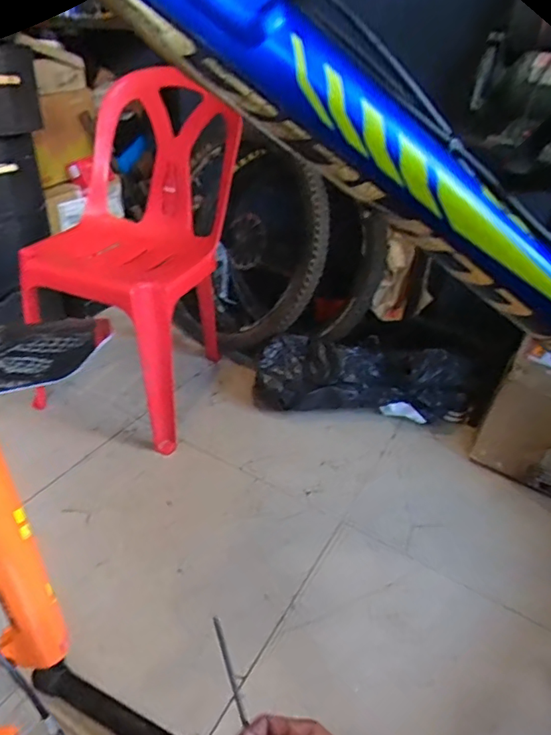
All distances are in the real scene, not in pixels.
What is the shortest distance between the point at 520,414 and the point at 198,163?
4.005ft

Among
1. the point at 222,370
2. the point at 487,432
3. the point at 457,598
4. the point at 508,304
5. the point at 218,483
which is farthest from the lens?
the point at 222,370

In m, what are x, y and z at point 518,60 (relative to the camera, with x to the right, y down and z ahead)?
(0.521, -0.656, 1.107)

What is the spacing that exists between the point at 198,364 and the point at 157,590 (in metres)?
0.73

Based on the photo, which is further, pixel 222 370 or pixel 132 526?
pixel 222 370

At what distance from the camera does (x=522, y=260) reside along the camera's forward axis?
0.991ft

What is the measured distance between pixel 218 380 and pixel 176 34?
138.7cm

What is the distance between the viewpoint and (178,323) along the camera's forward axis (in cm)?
173.1

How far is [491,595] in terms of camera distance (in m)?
1.04

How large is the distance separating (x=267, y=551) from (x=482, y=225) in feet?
3.01

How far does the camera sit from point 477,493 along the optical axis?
1.27 m

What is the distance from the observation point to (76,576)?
1.00 metres

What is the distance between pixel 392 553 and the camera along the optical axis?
1.11 m

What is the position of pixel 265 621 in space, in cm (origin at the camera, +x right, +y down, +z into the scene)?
(-1.9, 46.8, 95.4)

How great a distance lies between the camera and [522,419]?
1281 millimetres

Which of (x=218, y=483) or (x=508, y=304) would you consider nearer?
(x=508, y=304)

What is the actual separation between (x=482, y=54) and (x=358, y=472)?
0.98 m

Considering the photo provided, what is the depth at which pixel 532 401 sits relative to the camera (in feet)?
4.01

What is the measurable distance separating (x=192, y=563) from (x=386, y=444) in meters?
0.60

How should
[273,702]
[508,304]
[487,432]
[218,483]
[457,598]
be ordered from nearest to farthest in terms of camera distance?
1. [508,304]
2. [273,702]
3. [457,598]
4. [218,483]
5. [487,432]

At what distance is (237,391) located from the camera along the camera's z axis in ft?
5.12

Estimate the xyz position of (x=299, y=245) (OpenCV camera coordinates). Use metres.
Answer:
(0.068, -0.350, 1.488)

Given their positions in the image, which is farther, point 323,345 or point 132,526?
point 323,345
